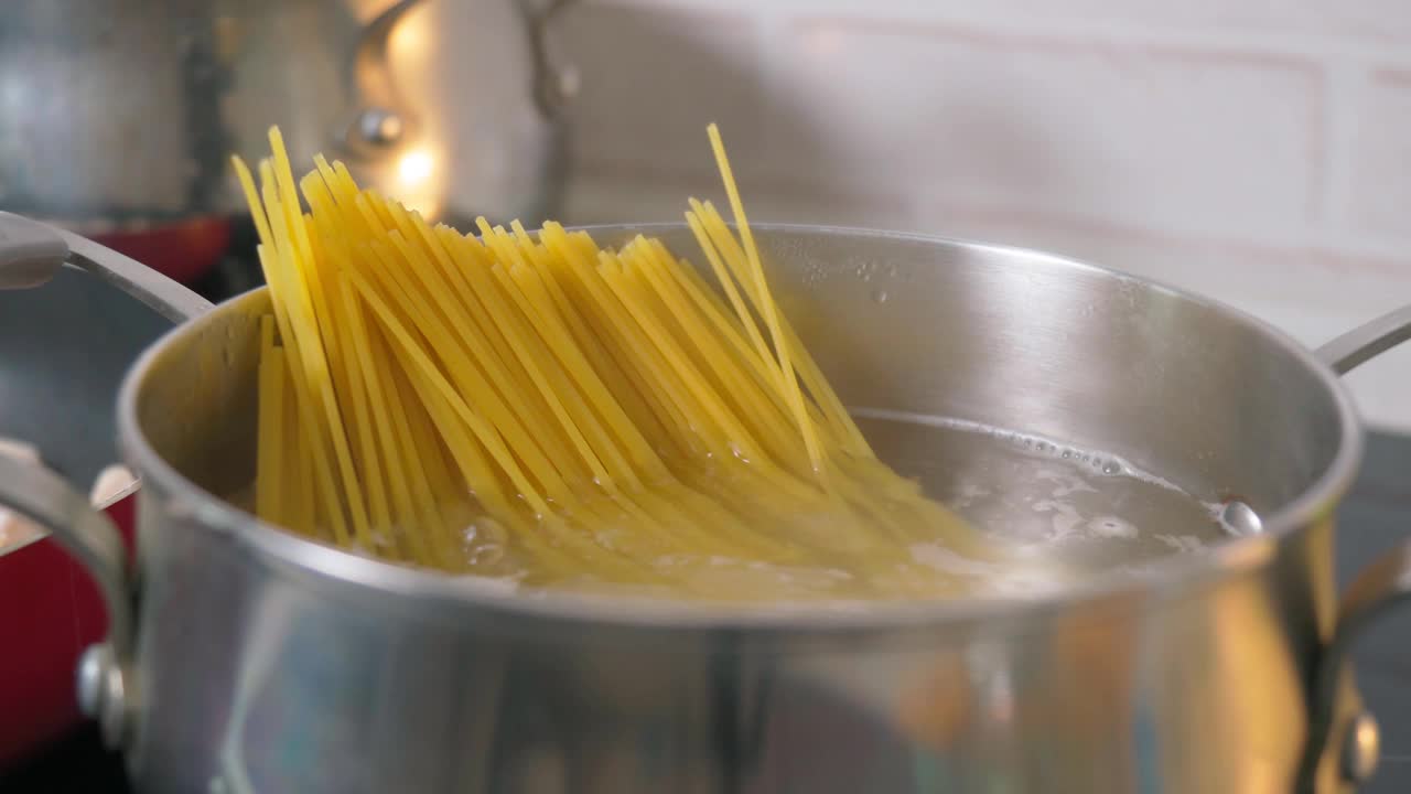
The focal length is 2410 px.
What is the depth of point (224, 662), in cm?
42.0
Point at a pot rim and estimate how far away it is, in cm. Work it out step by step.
Pixel: (752, 612)
Edges: (142, 476), (1336, 502)
Size in the image = √((1336 - 142)² + (502 - 476)²) = 1194 px
Real size ≈ 19.6 cm
Depth = focal length × real size / size in the image = 2410 × 19.6 / 1194 = 39.6 cm
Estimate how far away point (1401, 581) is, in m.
0.424
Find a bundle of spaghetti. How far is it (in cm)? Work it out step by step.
Pixel: (556, 401)
Edges: (268, 322), (986, 548)
Size in the image = √((986 - 268)² + (548 - 322)²) = 753 px
Real size ≈ 17.0 cm
Depth = focal length × real size / size in the image = 2410 × 17.0 / 753 = 54.4 cm
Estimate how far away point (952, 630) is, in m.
0.390
